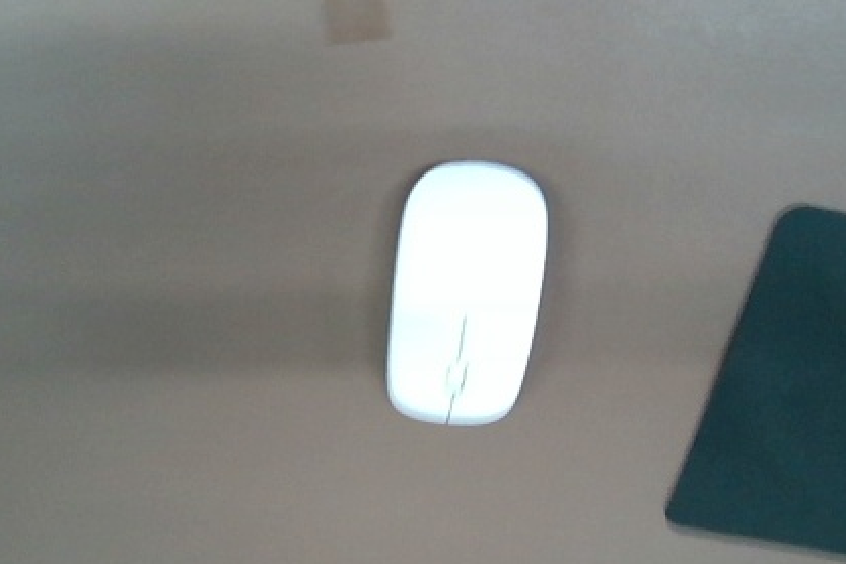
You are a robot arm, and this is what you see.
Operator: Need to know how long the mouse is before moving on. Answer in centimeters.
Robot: 11.5
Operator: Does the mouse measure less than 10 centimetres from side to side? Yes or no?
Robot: yes
